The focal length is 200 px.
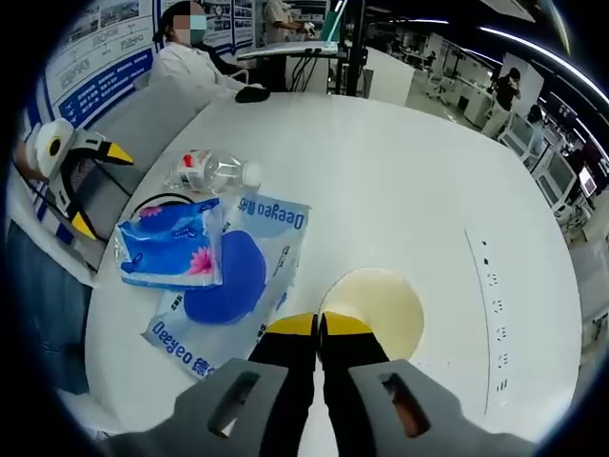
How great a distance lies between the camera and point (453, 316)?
0.172 meters

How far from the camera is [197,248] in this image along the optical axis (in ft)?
0.595

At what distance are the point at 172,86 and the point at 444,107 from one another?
4.477m

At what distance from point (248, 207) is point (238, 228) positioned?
0.030m

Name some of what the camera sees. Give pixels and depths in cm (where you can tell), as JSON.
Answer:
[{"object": "cup", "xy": [381, 305], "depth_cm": 11.5}, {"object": "table", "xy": [400, 162], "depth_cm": 32.1}, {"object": "seated person", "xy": [182, 57]}, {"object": "Deeyeo pack", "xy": [238, 276], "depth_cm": 18.1}]

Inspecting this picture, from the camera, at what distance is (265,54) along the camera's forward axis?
37.9 cm

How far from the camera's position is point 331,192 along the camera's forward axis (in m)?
0.268

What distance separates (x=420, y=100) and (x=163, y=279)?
419.7cm

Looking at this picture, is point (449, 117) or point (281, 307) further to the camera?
point (449, 117)

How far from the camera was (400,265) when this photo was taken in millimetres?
210

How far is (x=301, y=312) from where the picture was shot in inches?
7.00

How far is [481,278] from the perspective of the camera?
0.646 ft

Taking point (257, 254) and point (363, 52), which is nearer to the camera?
point (257, 254)

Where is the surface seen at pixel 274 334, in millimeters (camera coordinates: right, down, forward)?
(-18, 52, 81)

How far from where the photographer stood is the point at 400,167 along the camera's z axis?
31.2cm

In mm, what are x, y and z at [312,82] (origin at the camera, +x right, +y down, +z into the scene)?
(-10, -1233, 1460)

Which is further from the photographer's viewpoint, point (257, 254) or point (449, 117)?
point (449, 117)

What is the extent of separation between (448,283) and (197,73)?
38.83 inches
